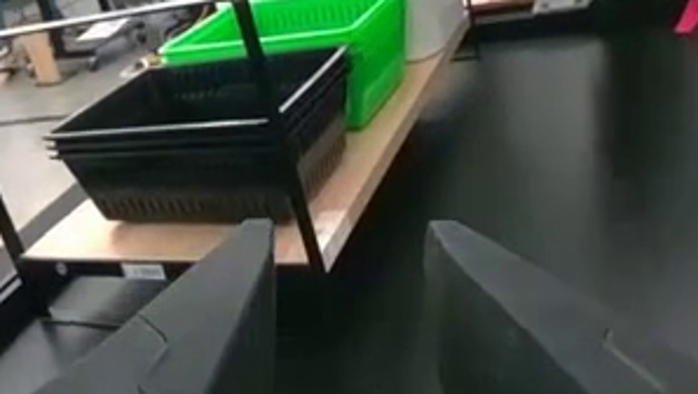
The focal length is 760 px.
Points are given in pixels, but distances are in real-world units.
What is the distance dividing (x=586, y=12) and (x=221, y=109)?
276 millimetres

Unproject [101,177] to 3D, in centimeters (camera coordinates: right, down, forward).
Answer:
(-14.5, -1.2, 43.5)

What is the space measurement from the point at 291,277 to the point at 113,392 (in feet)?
1.05

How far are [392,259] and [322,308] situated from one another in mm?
44

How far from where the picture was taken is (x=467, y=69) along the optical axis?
1.770 feet

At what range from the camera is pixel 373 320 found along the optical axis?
1.152 feet

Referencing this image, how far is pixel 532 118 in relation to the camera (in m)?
0.46

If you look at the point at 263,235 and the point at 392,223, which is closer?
the point at 263,235

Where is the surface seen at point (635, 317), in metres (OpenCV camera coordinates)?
(0.110, 0.046, 0.310)

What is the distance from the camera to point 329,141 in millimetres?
417

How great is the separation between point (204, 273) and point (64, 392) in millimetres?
27

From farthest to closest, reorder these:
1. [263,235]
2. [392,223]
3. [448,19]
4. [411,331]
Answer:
1. [448,19]
2. [392,223]
3. [411,331]
4. [263,235]

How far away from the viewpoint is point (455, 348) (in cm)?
9.5

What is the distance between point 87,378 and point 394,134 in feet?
1.30

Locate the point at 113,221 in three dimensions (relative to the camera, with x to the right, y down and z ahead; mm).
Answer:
(-145, 15, 459)

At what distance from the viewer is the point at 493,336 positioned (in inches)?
3.27

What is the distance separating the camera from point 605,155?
1.321 feet

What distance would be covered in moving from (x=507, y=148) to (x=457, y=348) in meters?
0.35

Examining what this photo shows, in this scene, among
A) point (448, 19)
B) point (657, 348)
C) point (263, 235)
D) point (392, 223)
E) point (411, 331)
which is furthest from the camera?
point (448, 19)

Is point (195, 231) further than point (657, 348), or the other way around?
point (195, 231)

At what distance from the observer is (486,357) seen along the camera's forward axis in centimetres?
8.6

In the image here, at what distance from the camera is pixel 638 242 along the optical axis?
13.53 inches
